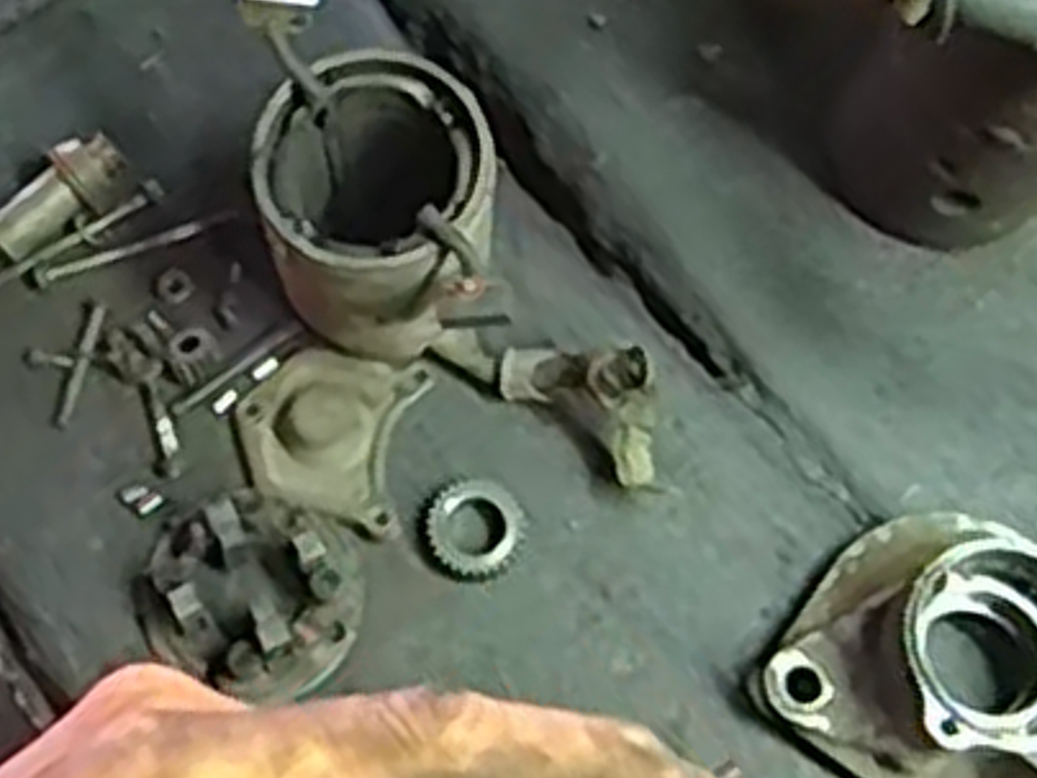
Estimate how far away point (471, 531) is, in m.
0.589
